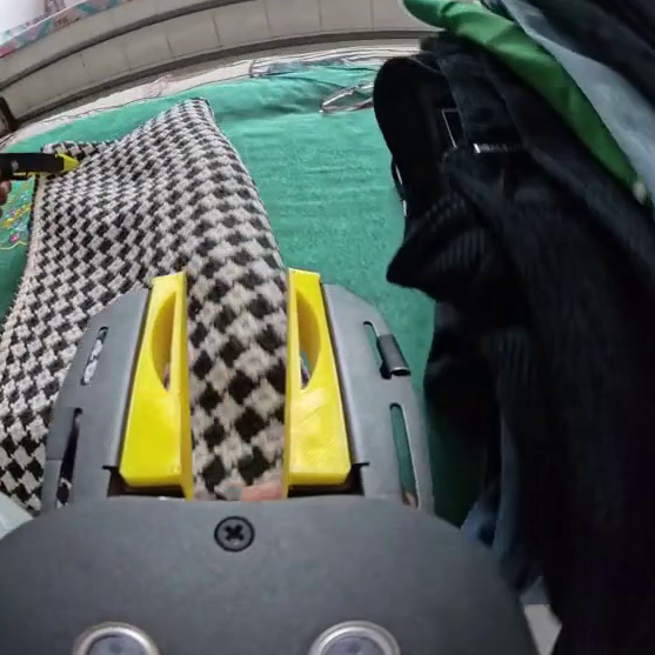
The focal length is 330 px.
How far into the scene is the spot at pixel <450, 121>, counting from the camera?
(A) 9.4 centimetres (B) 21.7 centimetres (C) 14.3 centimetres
B

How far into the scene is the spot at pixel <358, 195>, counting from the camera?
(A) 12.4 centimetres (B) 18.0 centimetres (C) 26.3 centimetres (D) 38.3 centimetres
D

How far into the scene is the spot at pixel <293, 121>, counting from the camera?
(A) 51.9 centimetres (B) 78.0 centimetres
A

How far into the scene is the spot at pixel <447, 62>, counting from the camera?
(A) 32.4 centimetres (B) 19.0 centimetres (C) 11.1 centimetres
B

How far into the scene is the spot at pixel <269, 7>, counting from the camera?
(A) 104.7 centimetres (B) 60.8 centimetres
A

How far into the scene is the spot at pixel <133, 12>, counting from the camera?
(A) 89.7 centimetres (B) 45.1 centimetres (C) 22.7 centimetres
A

